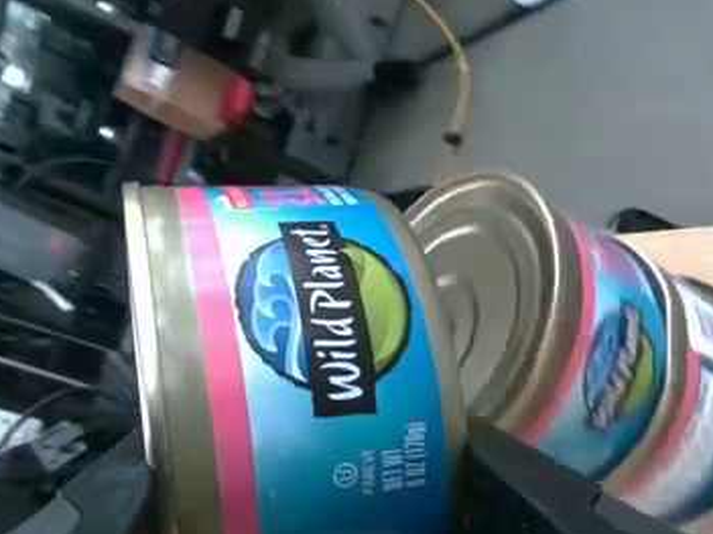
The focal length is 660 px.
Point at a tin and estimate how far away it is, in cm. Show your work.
Location: (307, 425)
Opposite edges: (143, 427), (457, 387)
Span in pixels = √((457 − 143)² + (427 − 387)²) = 317 px
Actual span ≈ 4.3 cm
Depth = focal length × actual span / span in pixels = 660 × 4.3 / 317 = 9.0 cm
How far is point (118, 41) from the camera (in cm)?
323.1
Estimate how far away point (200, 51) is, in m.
2.17
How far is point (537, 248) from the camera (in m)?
0.15
